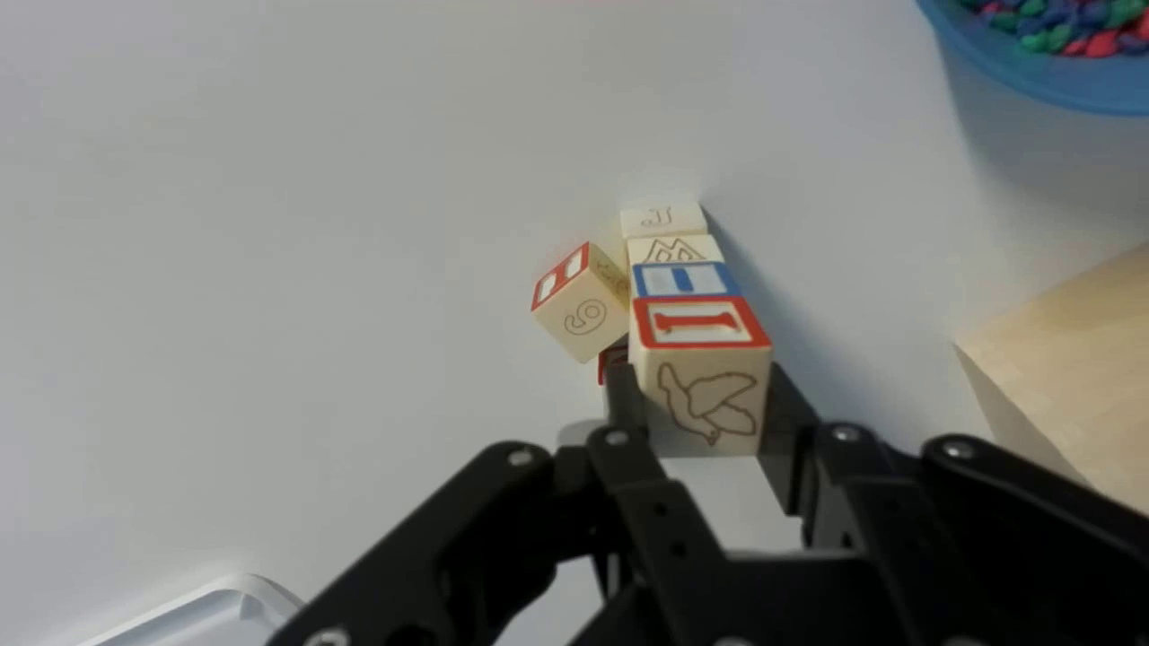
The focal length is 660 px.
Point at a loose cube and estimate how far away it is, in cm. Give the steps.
Location: (585, 313)
Opposite edges: (553, 268), (619, 337)
Apparent size = √((619 - 553)² + (337 - 268)²) = 95 px
Physical size ≈ 3.8 cm
Depth = focal length × physical size / apparent size = 660 × 3.8 / 95 = 26.4 cm
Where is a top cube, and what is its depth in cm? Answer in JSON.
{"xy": [710, 404], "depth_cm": 15.6}
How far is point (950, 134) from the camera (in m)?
0.24
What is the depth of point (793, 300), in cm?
27.3
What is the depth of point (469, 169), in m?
0.25
